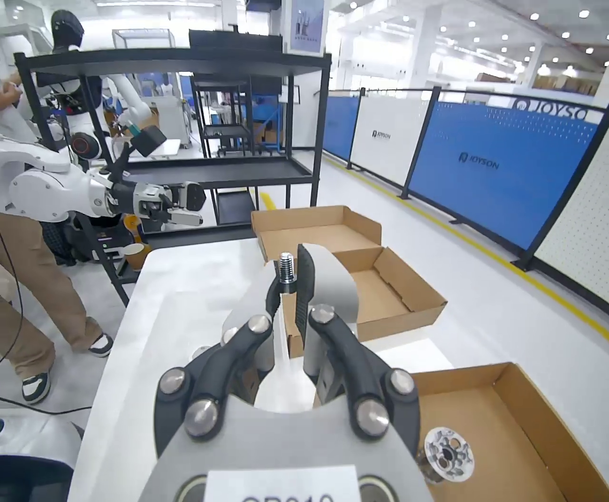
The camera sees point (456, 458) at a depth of 24 cm.
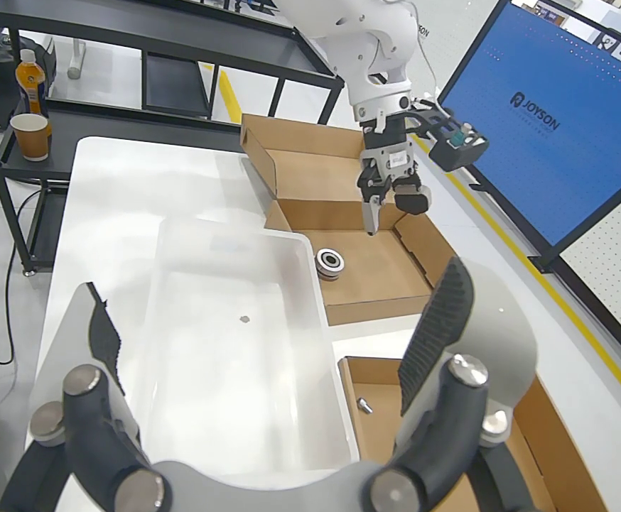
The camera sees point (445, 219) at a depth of 192 cm.
